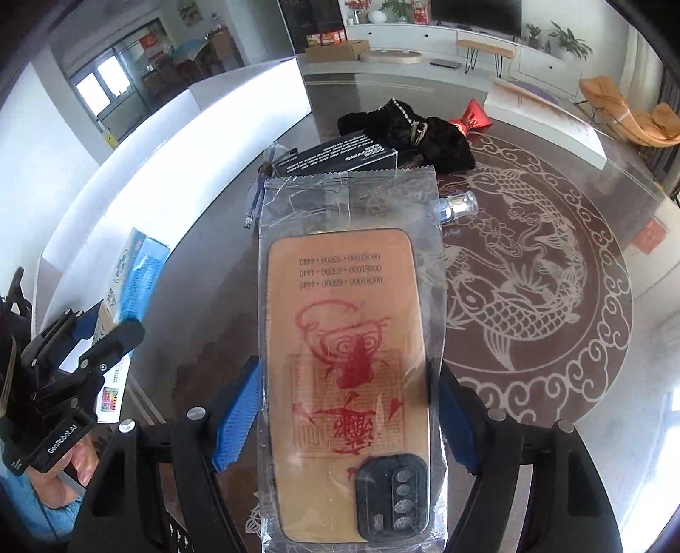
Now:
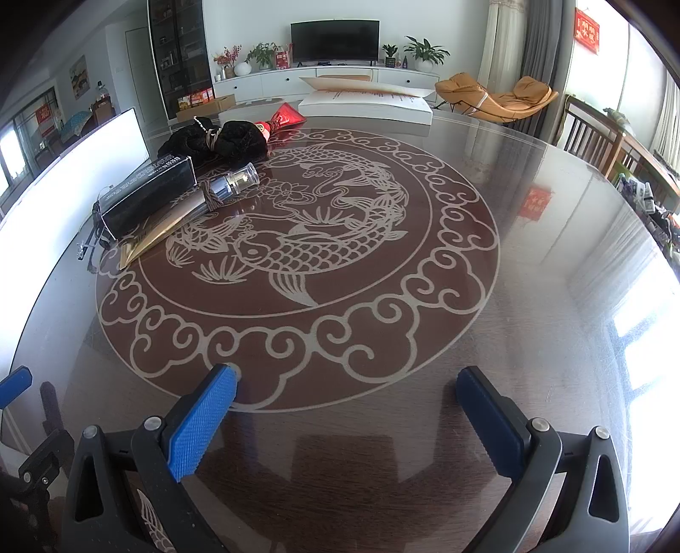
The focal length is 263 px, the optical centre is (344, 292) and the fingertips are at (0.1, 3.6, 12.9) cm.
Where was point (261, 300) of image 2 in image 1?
[476, 353]
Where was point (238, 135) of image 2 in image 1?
[446, 140]
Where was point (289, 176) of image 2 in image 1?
[494, 209]
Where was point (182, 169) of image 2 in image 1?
[387, 163]
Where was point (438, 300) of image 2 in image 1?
[581, 386]
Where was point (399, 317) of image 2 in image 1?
[558, 394]
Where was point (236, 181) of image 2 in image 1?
[456, 206]
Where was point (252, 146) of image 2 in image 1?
[460, 159]
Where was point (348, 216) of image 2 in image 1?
[545, 285]
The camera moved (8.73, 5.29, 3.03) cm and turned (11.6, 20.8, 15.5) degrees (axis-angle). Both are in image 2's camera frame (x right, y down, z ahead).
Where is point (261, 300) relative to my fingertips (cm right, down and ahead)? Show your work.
Same point in image 1: (476, 353)
Lens distortion: too large to triangulate
Depth ≈ 14.1 cm
Right of the camera ≈ -4.6 cm
Down from the camera ≈ 0.4 cm
From the fingertips = (right, down, depth) − fingertips = (-4.6, 0.4, 14.1) − (0.1, 3.6, 12.9) = (-4.7, -3.2, 1.2) cm
Would closing now pinch that exact spot? no
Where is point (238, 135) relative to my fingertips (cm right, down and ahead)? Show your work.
Same point in image 1: (446, 140)
Lens distortion: too large to triangulate
Depth ≈ 21.7 cm
Right of the camera ≈ -10.8 cm
Down from the camera ≈ -16.0 cm
From the fingertips = (right, down, depth) − fingertips = (-10.8, -16.0, 21.7) − (0.1, 3.6, 12.9) = (-10.9, -19.6, 8.8) cm
Would closing now pinch that exact spot? no
